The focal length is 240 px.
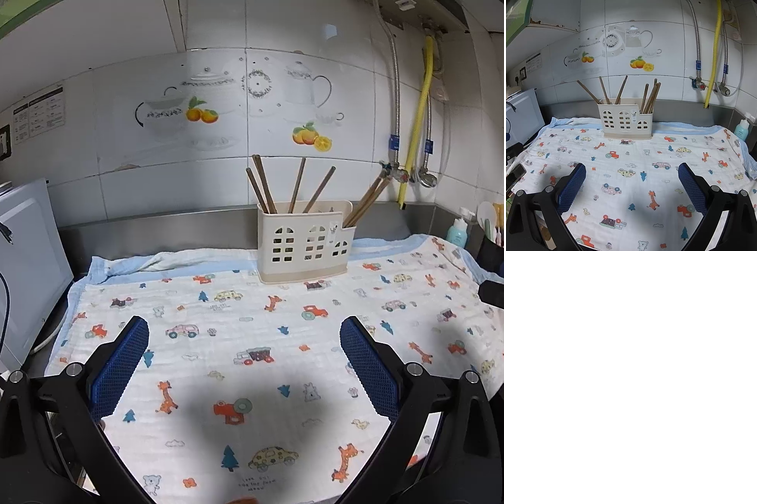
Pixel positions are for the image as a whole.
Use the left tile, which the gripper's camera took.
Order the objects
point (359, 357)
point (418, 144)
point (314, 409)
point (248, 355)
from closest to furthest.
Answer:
point (359, 357) → point (314, 409) → point (248, 355) → point (418, 144)

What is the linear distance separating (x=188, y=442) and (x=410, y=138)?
0.82 m

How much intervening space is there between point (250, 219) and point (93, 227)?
362mm

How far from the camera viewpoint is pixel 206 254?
20.20 inches

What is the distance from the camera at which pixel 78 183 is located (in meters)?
0.42

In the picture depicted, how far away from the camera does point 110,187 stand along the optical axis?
1.470ft

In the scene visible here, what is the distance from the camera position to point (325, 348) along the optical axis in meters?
0.32

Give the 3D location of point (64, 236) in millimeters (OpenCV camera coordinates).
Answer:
(-445, -35, 440)

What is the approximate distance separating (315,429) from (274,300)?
9.49 inches

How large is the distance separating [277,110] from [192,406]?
546 millimetres

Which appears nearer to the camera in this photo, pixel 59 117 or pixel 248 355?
pixel 248 355

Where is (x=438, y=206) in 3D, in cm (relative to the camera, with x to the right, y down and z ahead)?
(62.8, -14.9, 60.9)

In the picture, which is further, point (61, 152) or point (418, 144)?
point (418, 144)

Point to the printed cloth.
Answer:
(280, 322)

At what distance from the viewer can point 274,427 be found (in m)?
0.21

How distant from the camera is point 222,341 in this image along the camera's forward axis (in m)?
0.33

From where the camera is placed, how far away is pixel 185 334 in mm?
342

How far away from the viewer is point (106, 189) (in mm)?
446
